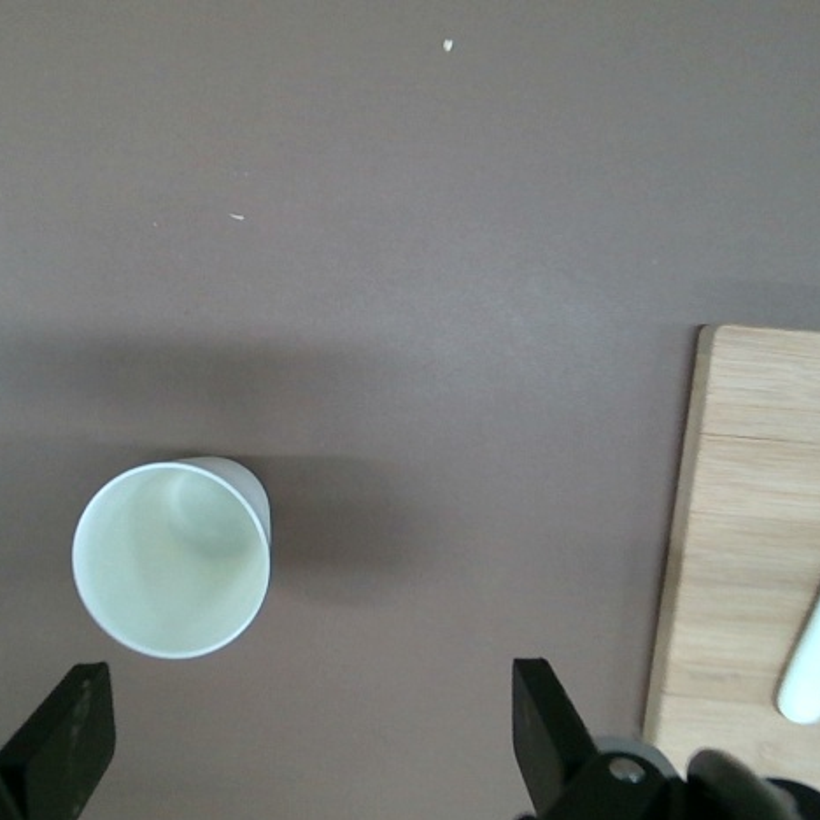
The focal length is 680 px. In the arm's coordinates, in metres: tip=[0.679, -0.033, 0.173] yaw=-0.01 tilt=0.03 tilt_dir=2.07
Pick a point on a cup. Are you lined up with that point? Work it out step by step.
Cup: at (170, 547)
Where the gripper would land: (335, 510)
Error right in the picture ≈ -0.079 m
Error up in the picture ≈ -0.013 m
Picture right, in the arm's axes = (cos(yaw), sin(yaw)) = (cos(-0.01), sin(-0.01)) = (1.000, -0.010)
Picture up, in the arm's axes = (-sin(yaw), cos(yaw)) = (0.010, 1.000)
Move = error right * picture right + error up * picture up = -0.079 * (1.000, -0.010) + (-0.013) * (0.010, 1.000) = (-0.079, -0.012) m
Goal = tip + move = (0.679, -0.033) + (-0.079, -0.012) = (0.600, -0.045) m
Length of the move = sqrt((-0.079)^2 + (-0.012)^2) = 0.080 m
Lined up (within 0.02 m)? 0.080 >= 0.02, so no
